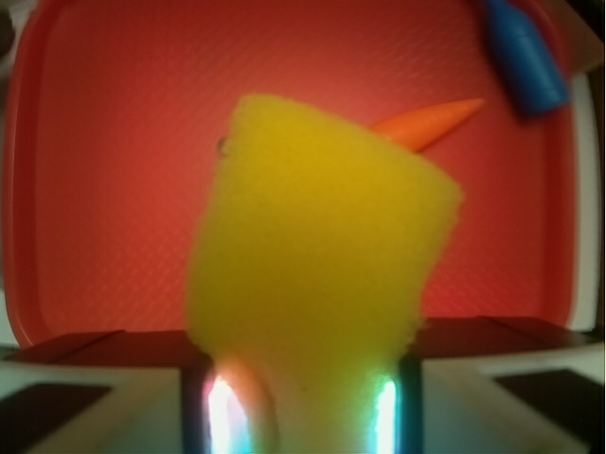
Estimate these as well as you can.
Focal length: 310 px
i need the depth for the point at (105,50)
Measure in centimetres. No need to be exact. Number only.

22

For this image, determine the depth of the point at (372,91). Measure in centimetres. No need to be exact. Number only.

22

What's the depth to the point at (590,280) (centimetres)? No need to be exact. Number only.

23

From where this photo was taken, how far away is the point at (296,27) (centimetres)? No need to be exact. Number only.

22

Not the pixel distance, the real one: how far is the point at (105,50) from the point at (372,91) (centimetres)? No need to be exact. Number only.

20

